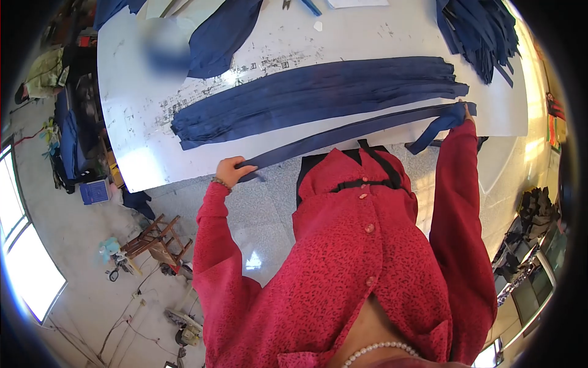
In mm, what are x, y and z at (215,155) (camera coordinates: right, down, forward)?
(-264, -109, 670)

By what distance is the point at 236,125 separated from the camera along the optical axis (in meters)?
0.583

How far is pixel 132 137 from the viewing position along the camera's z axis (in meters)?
0.696

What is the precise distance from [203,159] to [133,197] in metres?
2.031

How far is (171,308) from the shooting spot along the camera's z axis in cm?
200.0

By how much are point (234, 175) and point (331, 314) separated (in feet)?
1.258

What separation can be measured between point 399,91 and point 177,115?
78.7 cm

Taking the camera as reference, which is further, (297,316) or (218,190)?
(218,190)

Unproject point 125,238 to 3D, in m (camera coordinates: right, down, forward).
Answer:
(-2.227, 0.751, 1.813)

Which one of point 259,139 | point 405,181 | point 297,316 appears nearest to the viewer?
point 297,316

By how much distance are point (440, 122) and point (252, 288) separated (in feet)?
2.024

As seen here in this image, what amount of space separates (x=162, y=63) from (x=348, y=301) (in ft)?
2.850

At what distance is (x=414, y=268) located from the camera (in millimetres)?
157

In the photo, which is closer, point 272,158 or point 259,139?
point 272,158

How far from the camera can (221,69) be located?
0.520 m

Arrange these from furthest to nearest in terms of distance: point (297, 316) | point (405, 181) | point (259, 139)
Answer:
point (259, 139) > point (405, 181) > point (297, 316)

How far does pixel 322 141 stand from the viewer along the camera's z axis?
461 mm

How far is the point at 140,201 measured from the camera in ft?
6.388

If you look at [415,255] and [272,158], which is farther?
[272,158]

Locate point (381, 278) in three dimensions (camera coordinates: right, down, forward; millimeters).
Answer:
(104, 103, 168)

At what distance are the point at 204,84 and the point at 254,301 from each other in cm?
65.8

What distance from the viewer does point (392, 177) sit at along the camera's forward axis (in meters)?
0.396

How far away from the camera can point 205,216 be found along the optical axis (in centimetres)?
40.3
